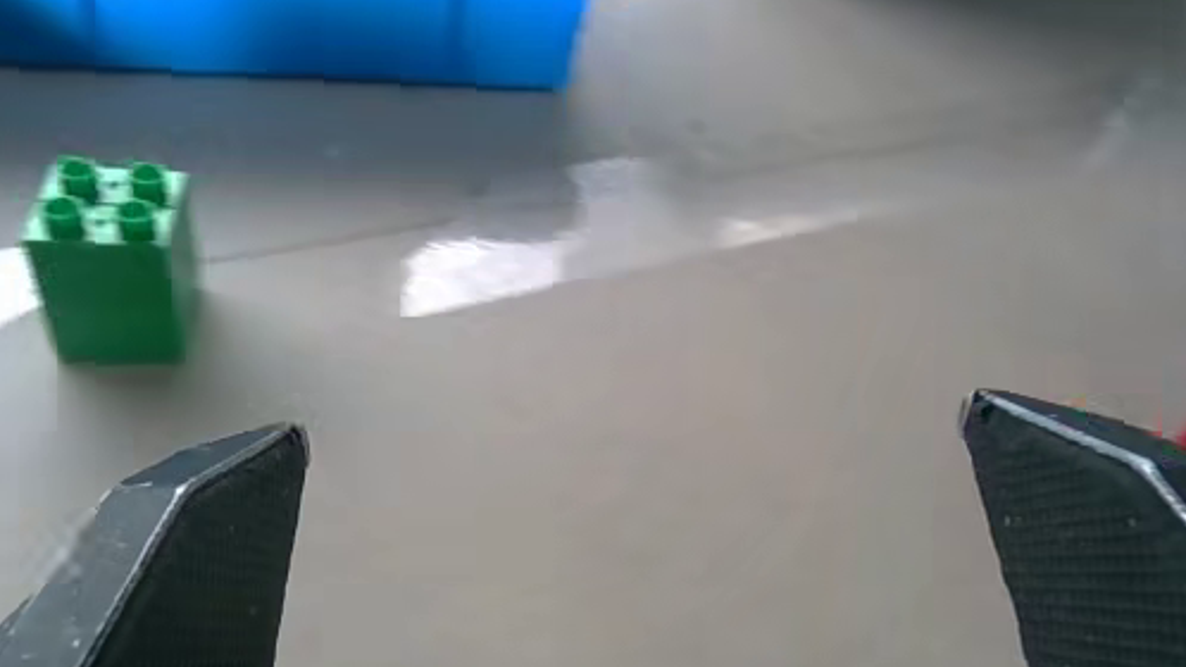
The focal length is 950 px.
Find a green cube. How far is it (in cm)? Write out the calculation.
Position in the image: (113, 260)
Edge pixels: (108, 165), (108, 365)
Span in the image = 365 − 165 = 200 px
Real span ≈ 4.8 cm
Depth = focal length × real span / span in the image = 950 × 4.8 / 200 = 22.8 cm
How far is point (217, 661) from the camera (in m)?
0.076
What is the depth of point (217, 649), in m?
0.076
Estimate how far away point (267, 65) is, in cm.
33.1
